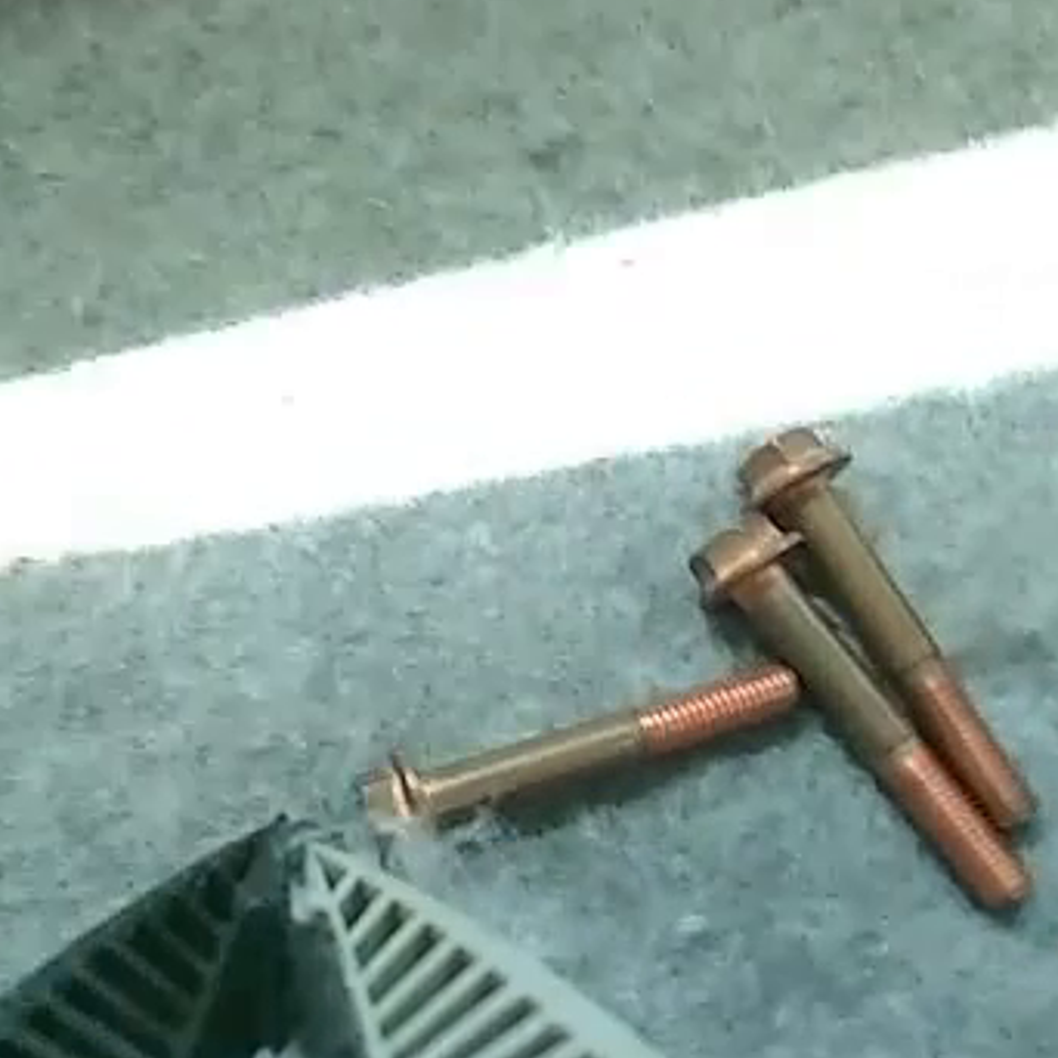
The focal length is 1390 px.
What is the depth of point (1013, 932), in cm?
22.0
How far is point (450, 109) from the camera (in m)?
0.28
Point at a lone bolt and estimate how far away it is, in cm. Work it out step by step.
Location: (586, 747)
Edges: (369, 804), (799, 686)
Size in the image = √((799 - 369)² + (804 - 686)²) = 446 px
Physical size ≈ 7.3 cm
Distance = focal length · physical size / size in the image = 1390 · 7.3 / 446 = 22.8 cm
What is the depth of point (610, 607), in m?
0.24
